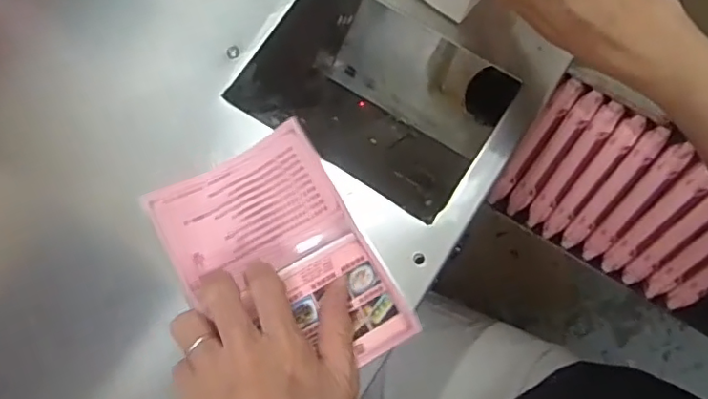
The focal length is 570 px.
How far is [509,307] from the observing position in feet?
3.301

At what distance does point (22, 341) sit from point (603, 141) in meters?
0.574

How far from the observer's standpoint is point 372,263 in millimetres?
358

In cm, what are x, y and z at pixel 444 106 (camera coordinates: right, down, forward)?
(8.7, -8.9, 54.6)

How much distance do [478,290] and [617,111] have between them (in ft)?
2.025

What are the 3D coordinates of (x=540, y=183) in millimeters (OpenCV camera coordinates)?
(153, -13, 465)

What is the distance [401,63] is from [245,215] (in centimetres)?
25.0

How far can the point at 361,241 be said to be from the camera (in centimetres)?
36.5

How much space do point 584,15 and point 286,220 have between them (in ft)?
0.702

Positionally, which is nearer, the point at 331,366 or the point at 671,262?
the point at 331,366

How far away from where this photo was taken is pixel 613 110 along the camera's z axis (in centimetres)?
42.7

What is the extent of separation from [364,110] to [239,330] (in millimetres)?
298

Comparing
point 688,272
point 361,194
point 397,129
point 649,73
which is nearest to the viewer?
point 649,73

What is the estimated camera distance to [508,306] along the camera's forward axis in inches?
39.57

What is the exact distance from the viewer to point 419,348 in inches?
20.03

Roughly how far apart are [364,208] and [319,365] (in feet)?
0.353

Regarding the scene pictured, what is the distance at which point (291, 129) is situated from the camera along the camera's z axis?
38.3 centimetres

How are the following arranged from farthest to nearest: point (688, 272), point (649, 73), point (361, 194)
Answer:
point (688, 272) > point (361, 194) > point (649, 73)

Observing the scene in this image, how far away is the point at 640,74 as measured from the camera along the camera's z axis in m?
0.303

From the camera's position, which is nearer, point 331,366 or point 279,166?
point 331,366

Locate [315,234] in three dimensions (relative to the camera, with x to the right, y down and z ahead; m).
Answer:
(-0.025, 0.023, 0.375)

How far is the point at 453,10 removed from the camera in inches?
16.05

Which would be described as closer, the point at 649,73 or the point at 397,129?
the point at 649,73
